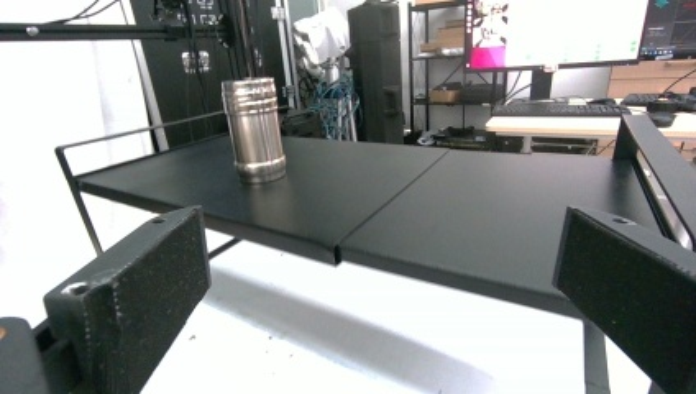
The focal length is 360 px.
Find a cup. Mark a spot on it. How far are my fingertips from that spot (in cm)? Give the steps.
Where the fingertips would meet: at (375, 223), depth ≈ 11.2 cm
Cup: at (255, 128), depth ≈ 27.0 cm
Forward = object depth - fingertip depth = 27.0 - 11.2 = 15.8 cm
Right of the fingertips ≈ -7.9 cm
Down from the fingertips ≈ -6.0 cm
Distance = √(forward² + right² + down²) = √(15.8² + (-7.9)² + (-6.0)²) = 18.7 cm
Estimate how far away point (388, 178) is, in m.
0.27
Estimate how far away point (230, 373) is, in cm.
29.6
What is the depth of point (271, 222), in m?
0.22
